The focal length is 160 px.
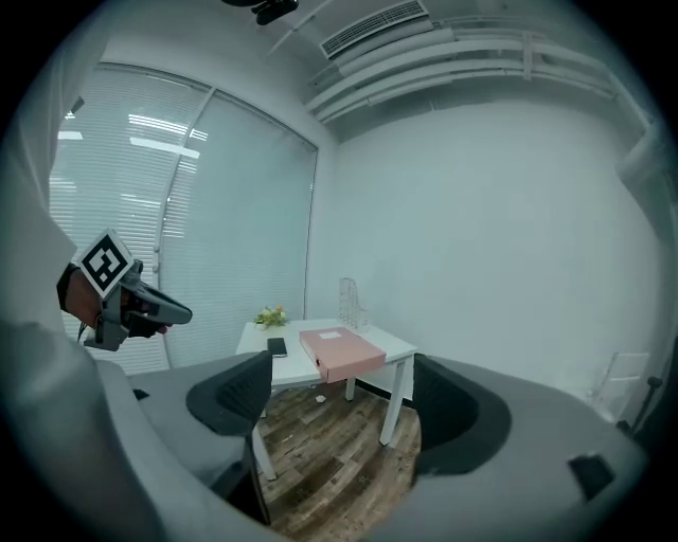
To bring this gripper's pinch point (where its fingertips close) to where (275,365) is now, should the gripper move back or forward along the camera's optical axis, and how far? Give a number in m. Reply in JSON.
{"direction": "forward", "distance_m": 0.397}

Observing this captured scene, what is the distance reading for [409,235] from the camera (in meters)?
1.127

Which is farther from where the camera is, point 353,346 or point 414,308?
point 414,308

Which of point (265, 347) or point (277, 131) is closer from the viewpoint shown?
point (265, 347)

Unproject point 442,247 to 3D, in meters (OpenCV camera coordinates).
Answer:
(0.698, -0.152, 0.973)

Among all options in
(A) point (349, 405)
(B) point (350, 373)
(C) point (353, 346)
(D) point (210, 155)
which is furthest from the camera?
(A) point (349, 405)

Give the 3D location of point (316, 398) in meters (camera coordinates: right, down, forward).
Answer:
(-0.187, 1.051, 1.090)

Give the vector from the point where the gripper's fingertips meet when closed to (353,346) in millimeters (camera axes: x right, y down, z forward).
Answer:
(62, 250, 484)

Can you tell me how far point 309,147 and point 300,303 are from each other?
5.228ft

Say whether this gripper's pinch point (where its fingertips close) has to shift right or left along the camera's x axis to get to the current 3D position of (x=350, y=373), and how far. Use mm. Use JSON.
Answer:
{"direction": "right", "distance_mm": 42}

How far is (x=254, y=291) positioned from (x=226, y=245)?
0.391 m

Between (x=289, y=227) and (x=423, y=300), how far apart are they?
3.941ft

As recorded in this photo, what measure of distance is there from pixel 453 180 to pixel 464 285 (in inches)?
29.16

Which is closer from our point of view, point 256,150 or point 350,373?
point 350,373

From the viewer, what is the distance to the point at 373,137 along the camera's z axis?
138.3cm

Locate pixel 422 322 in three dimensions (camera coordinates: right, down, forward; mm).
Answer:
(581, 371, 1021)

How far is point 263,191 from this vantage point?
1.125m

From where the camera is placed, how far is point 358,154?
1493mm

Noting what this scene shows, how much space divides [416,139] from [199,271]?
1.949 metres

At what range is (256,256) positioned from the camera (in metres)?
1.117

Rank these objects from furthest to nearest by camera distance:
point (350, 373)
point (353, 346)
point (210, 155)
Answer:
1. point (210, 155)
2. point (353, 346)
3. point (350, 373)

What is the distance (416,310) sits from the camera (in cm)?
105.4

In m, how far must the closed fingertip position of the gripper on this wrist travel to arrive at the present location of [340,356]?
0.476

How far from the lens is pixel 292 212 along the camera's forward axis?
133.8 cm

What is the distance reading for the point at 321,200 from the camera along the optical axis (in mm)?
1547

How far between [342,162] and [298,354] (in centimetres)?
189.1

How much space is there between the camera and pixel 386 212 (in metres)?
1.262
